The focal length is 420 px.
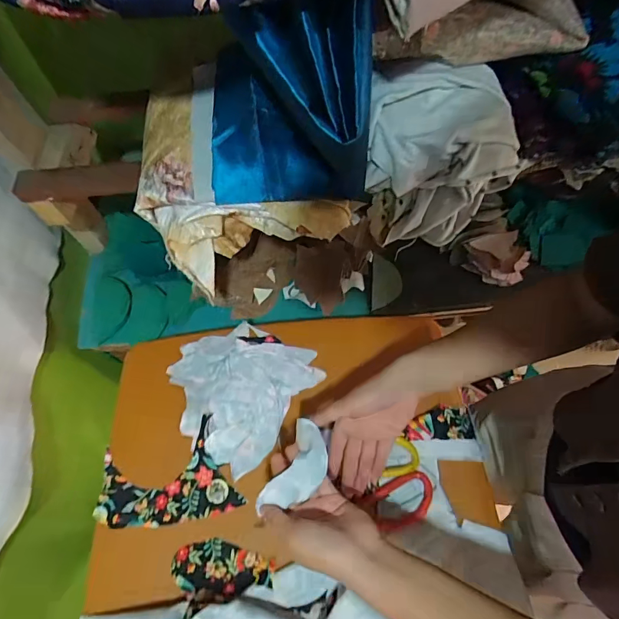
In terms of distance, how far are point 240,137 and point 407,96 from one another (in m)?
0.191

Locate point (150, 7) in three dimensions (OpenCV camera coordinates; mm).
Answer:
(-115, -219, 302)

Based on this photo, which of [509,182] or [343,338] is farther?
[343,338]

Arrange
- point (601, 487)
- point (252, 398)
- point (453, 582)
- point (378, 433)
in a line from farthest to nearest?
point (252, 398)
point (378, 433)
point (453, 582)
point (601, 487)

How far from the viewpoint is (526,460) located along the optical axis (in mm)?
527

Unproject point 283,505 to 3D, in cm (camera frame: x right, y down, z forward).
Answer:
(-2.5, 18.8, 39.9)

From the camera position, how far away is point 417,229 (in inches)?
21.07

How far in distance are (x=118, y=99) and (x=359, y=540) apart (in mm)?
663

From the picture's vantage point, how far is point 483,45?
0.453 meters

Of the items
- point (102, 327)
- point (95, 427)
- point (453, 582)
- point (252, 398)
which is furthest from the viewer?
point (95, 427)

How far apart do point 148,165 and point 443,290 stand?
68.4 centimetres

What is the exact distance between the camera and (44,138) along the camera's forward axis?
611 mm

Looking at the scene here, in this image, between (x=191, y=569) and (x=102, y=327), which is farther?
(x=102, y=327)

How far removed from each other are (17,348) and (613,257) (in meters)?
0.773

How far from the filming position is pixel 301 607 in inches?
18.30

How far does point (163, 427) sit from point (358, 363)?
11.09 inches

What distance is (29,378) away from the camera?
644mm

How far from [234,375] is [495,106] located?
45.4cm

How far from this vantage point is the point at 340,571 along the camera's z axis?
34.3cm

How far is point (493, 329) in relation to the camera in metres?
0.422

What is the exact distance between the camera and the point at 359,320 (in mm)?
619

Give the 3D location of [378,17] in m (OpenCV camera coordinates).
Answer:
(0.069, -0.292, 0.417)

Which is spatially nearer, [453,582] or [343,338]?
[453,582]
